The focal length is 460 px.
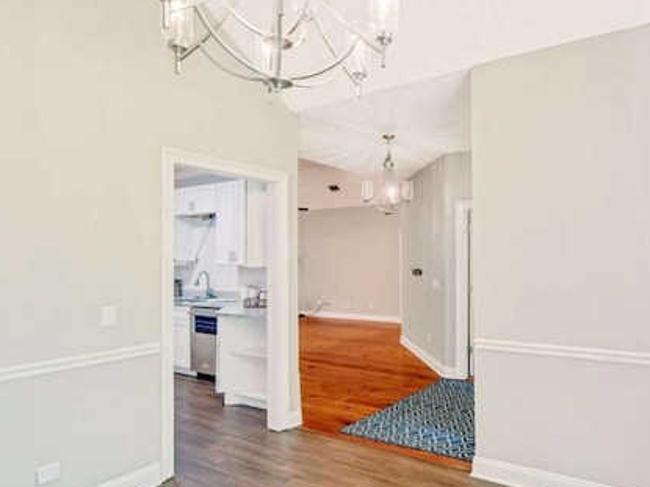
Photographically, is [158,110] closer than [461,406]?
Yes

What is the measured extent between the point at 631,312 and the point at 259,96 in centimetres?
309

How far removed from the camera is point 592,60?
2.53 meters

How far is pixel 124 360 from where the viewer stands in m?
3.02

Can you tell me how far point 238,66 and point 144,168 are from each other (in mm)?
1147

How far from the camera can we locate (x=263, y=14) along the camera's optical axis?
3.25 metres

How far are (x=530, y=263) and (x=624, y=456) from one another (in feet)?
3.97

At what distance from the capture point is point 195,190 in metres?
6.05

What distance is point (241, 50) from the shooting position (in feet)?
11.9

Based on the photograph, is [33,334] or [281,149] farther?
[281,149]

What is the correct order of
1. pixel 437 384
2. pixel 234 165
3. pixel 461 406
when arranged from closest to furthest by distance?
pixel 234 165, pixel 461 406, pixel 437 384

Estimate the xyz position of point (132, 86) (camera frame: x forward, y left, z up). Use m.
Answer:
(3.07, 1.19, 0.99)

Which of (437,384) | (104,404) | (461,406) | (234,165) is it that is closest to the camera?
(104,404)

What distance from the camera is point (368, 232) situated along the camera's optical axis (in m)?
10.1

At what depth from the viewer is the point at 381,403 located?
4535 millimetres

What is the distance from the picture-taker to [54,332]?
2740 millimetres

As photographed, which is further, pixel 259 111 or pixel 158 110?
pixel 259 111

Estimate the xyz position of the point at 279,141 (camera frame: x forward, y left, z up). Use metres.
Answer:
(3.95, 0.36, 0.86)

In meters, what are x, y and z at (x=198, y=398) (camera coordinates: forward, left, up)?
(5.02, 1.30, -1.63)

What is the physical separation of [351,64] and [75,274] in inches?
77.3

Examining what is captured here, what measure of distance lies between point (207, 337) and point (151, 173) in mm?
2975

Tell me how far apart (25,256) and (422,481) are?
8.74ft

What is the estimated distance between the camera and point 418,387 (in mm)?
5047
